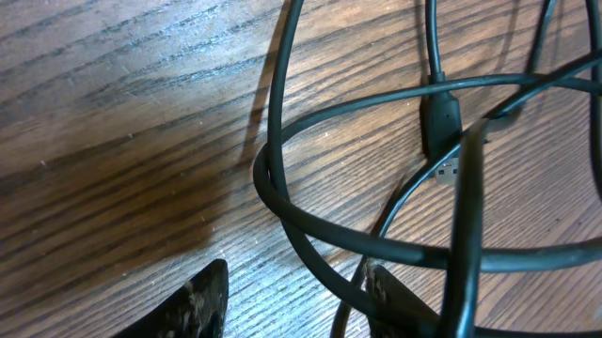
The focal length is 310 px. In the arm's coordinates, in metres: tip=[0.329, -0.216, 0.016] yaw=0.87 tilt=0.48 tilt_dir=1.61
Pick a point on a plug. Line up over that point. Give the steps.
Plug: at (439, 104)
Spot straight below the gripper: (275, 247)
Offset right in the picture: about 0.070 m
Offset up in the picture: about 0.057 m
Picture right, in the arm's axes = (cos(yaw), sin(yaw)) = (cos(0.87), sin(0.87)) = (0.645, 0.764)
Picture up, in the arm's axes = (-sin(yaw), cos(yaw)) = (-0.764, 0.645)
Move = offset right * picture right + offset up * picture up = 0.070 * (0.645, 0.764) + 0.057 * (-0.764, 0.645) = (0.002, 0.090) m
New position = tip + move = (0.329, -0.216) + (0.002, 0.090) = (0.331, -0.126) m
Distance to move = sqrt(0.002^2 + 0.090^2) = 0.090 m
Lined up before moving (within 0.02 m)? 0.090 >= 0.02, so no
